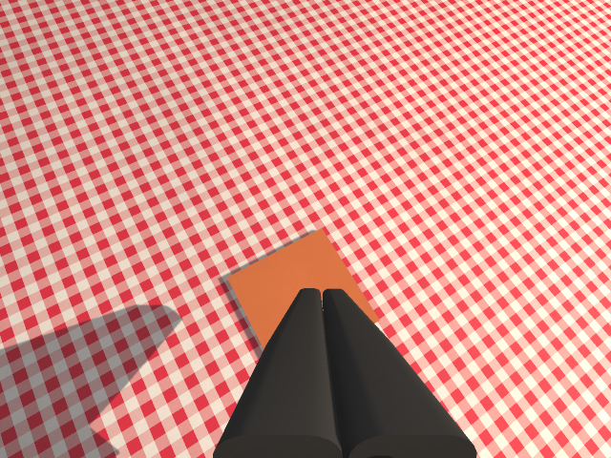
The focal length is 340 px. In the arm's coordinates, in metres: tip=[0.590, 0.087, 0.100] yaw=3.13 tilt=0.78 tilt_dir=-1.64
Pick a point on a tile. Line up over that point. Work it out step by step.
Tile: pixel (288, 275)
Spot straight below the gripper: (308, 314)
Error right in the image ≈ -0.008 m
Error up in the image ≈ 0.017 m
Image right, in the arm's axes = (cos(yaw), sin(yaw)) = (cos(3.13), sin(3.13)) = (-1.000, 0.012)
Image up, in the arm's axes = (-sin(yaw), cos(yaw)) = (-0.012, -1.000)
Move = error right × image right + error up × image up = -0.008 × (-1.000, 0.012) + 0.017 × (-0.012, -1.000) = (0.008, -0.017) m
Target = tip + move = (0.590, 0.087) + (0.008, -0.017) = (0.598, 0.070) m
Distance to move = √(0.008² + (-0.017)²) = 0.019 m
Already lined up (within 0.02 m)? 0.019 < 0.02, so yes
